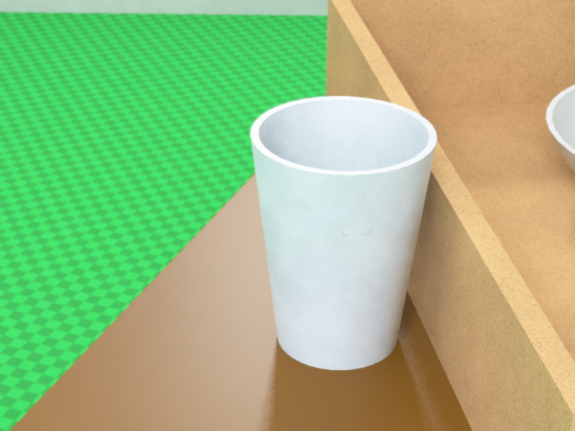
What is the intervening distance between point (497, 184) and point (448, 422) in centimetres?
20.9

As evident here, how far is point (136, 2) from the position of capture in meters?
3.034

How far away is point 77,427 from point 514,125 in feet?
1.176

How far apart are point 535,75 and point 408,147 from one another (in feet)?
0.859

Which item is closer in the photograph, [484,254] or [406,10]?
[484,254]

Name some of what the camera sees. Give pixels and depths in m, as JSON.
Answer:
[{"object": "cup", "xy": [341, 223], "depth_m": 0.504}]

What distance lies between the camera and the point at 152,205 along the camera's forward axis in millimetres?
2203

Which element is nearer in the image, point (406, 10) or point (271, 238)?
point (271, 238)

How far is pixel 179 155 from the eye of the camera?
237.4 cm

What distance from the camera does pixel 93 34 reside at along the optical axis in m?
2.919

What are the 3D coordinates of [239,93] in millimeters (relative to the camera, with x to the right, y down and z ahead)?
(-97, -249, 2633)

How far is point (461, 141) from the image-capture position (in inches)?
29.22

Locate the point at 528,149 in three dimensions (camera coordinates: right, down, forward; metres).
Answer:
(0.137, -0.037, 0.733)

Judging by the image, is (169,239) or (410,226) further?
(169,239)

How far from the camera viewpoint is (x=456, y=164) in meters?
0.716

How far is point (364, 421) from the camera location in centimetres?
51.7

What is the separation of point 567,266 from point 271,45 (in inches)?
90.25

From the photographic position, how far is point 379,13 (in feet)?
2.447
